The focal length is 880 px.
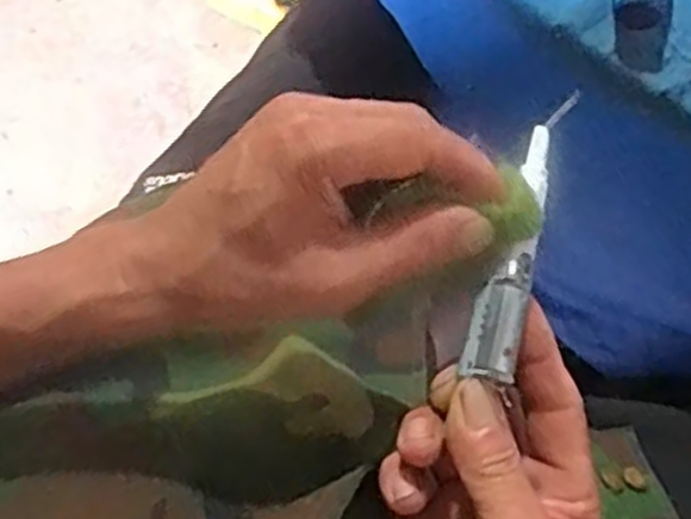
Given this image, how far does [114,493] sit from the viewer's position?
0.34 metres

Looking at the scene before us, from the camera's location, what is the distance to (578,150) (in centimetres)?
58.0

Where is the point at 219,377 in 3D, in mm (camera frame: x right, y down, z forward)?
(-59, 55, 436)

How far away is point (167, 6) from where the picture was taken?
1.18 metres

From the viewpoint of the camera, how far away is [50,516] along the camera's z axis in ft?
1.08

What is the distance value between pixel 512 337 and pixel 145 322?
0.13 m

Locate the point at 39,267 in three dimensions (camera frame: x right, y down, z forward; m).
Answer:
(-0.111, 0.002, 0.338)

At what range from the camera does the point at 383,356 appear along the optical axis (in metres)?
0.51

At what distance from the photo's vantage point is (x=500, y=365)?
13.04 inches

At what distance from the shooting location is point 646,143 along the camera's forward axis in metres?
0.52

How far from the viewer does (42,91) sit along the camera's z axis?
1.15 m

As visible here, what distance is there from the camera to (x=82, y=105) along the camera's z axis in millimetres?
1155

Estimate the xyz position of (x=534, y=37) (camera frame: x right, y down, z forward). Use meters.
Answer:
(0.109, -0.128, 0.491)
